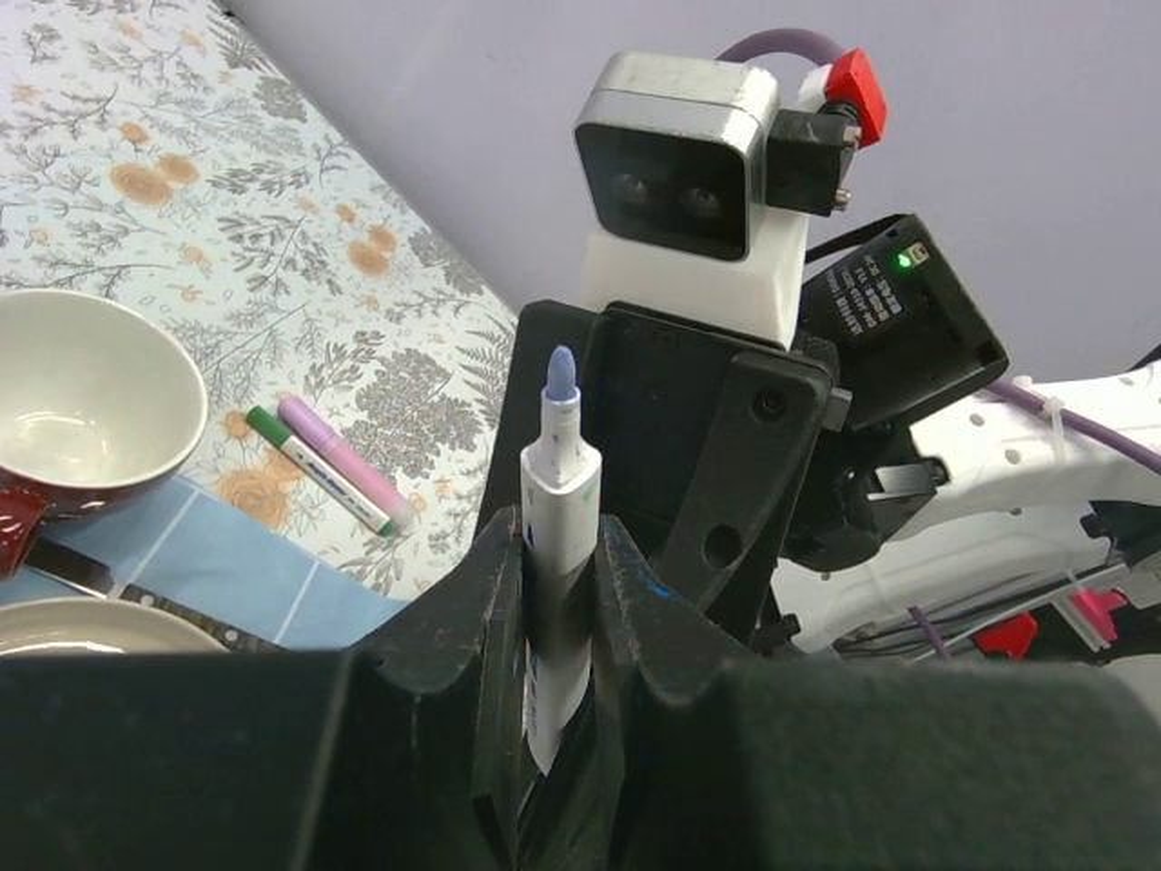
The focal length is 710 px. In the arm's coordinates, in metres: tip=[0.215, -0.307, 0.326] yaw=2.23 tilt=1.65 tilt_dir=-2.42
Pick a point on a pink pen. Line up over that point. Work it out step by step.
Pink pen: at (347, 458)
Going straight down, the gripper lands at: (144, 854)
Offset right in the image ~ 0.027 m
Offset up in the image ~ 0.244 m
Image right, in the arm's axes = (cos(yaw), sin(yaw)) = (cos(2.23), sin(2.23)) = (-0.612, 0.790)
Image up, in the arm's axes = (-sin(yaw), cos(yaw)) = (-0.790, -0.612)
Move = offset right * image right + offset up * image up = 0.027 * (-0.612, 0.790) + 0.244 * (-0.790, -0.612) = (-0.209, -0.128) m
Goal = tip + move = (0.215, -0.307) + (-0.209, -0.128) = (0.006, -0.435) m
Distance to move = sqrt((-0.209)**2 + (-0.128)**2) = 0.245 m
Lined up before moving (within 0.02 m)? 0.245 >= 0.02, so no
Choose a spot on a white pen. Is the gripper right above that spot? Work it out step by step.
White pen: at (565, 474)
Going straight down, the gripper lands at: (144, 854)
Offset right in the image ~ -0.021 m, after correcting for the viewing angle (in raw pixels, the point is right of the landing spot)
Offset up in the image ~ -0.019 m, after correcting for the viewing angle (in raw pixels, the point is above the landing spot)
Image right, in the arm's axes = (cos(yaw), sin(yaw)) = (cos(2.23), sin(2.23)) = (-0.612, 0.790)
Image up, in the arm's axes = (-sin(yaw), cos(yaw)) = (-0.790, -0.612)
Move = offset right * image right + offset up * image up = -0.021 * (-0.612, 0.790) + (-0.019) * (-0.790, -0.612) = (0.028, -0.005) m
Goal = tip + move = (0.215, -0.307) + (0.028, -0.005) = (0.243, -0.312) m
Distance to move = sqrt(0.028**2 + (-0.005)**2) = 0.028 m
Lined up (within 0.02 m)? 0.028 >= 0.02, so no
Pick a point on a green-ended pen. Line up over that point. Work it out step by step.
Green-ended pen: at (309, 463)
Going straight down, the gripper lands at: (144, 854)
Offset right in the image ~ 0.007 m
Offset up in the image ~ 0.234 m
Image right, in the arm's axes = (cos(yaw), sin(yaw)) = (cos(2.23), sin(2.23)) = (-0.612, 0.790)
Image up, in the arm's axes = (-sin(yaw), cos(yaw)) = (-0.790, -0.612)
Move = offset right * image right + offset up * image up = 0.007 * (-0.612, 0.790) + 0.234 * (-0.790, -0.612) = (-0.189, -0.138) m
Goal = tip + move = (0.215, -0.307) + (-0.189, -0.138) = (0.026, -0.445) m
Distance to move = sqrt((-0.189)**2 + (-0.138)**2) = 0.234 m
Lined up before moving (within 0.02 m)? 0.234 >= 0.02, so no
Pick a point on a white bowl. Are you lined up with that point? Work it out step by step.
White bowl: at (73, 411)
Going straight down, the gripper lands at: (144, 854)
Offset right in the image ~ -0.122 m
Offset up in the image ~ 0.190 m
Image right, in the arm's axes = (cos(yaw), sin(yaw)) = (cos(2.23), sin(2.23)) = (-0.612, 0.790)
Image up, in the arm's axes = (-sin(yaw), cos(yaw)) = (-0.790, -0.612)
Move = offset right * image right + offset up * image up = -0.122 * (-0.612, 0.790) + 0.190 * (-0.790, -0.612) = (-0.075, -0.213) m
Goal = tip + move = (0.215, -0.307) + (-0.075, -0.213) = (0.140, -0.520) m
Distance to move = sqrt((-0.075)**2 + (-0.213)**2) = 0.226 m
Lined up (within 0.02 m)? 0.226 >= 0.02, so no
